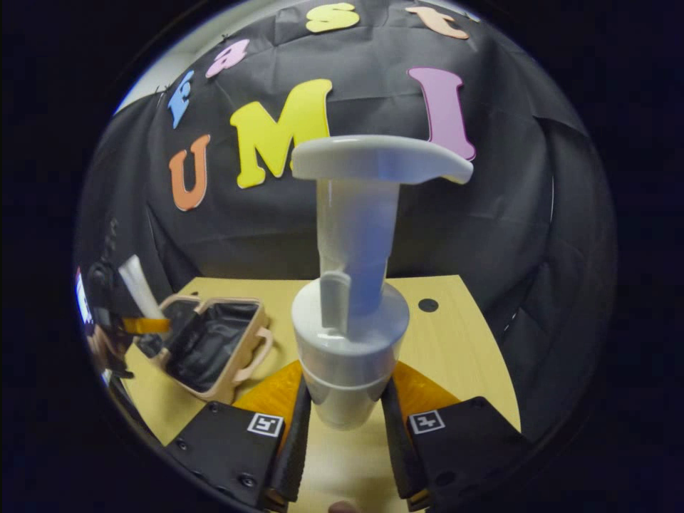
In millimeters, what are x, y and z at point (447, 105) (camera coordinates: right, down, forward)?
(292, -484, 425)

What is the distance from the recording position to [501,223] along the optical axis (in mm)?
568

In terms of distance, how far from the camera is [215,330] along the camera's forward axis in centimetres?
50.1

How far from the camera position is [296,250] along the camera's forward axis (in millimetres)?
718

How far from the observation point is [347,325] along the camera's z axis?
0.240 ft

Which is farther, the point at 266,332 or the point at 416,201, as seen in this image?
the point at 416,201

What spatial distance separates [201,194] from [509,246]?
1.164 m

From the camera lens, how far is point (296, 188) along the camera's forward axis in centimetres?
62.5

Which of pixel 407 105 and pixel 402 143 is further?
pixel 407 105

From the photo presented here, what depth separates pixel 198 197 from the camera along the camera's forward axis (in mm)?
737

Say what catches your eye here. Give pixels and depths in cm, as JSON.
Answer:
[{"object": "pump bottle", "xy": [351, 335], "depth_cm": 7.4}]

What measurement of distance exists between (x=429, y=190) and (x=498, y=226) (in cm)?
27.3

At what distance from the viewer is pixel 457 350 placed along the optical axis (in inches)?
15.05

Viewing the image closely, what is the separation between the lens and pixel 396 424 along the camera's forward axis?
6.6 cm

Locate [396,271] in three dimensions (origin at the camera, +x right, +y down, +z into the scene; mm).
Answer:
(174, 53, 693)

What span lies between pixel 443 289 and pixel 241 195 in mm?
731

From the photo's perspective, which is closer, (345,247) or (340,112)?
(345,247)

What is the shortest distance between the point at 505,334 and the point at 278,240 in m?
1.036
